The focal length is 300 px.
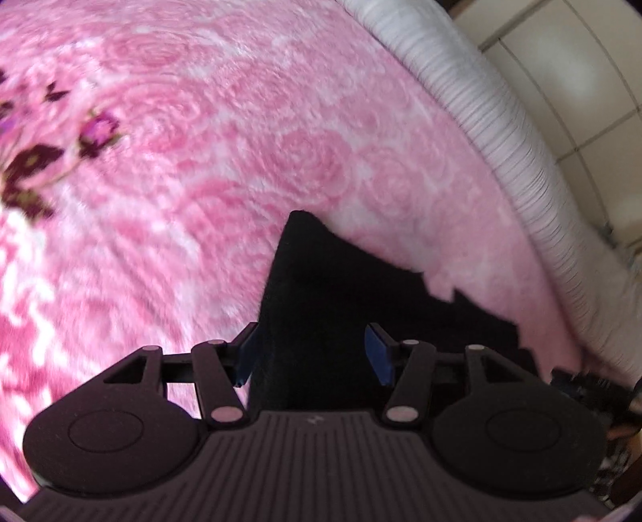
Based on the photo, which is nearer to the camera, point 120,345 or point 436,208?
point 120,345

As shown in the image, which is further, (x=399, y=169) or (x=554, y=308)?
(x=554, y=308)

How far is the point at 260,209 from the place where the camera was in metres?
0.23

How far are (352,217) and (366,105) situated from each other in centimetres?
22.0

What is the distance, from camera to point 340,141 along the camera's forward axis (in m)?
0.33

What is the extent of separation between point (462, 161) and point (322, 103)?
0.32 meters

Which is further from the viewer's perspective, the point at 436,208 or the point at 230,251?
the point at 436,208

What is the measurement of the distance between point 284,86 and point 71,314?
0.32m

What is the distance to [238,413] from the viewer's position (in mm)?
61

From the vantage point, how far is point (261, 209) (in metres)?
0.23

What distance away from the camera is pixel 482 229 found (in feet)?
1.49

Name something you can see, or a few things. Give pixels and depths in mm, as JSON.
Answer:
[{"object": "faint emblem", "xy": [312, 421], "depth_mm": 59}, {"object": "pink rose-patterned blanket", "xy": [225, 169], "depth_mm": 226}]

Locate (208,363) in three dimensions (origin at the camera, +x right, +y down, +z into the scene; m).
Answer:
(-0.032, 0.032, 0.083)

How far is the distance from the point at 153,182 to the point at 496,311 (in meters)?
0.47

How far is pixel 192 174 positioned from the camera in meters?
0.21

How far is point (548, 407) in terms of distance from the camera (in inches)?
1.99

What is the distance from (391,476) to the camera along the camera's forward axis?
4.2 cm

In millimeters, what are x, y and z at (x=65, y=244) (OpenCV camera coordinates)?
(-153, -8, 137)
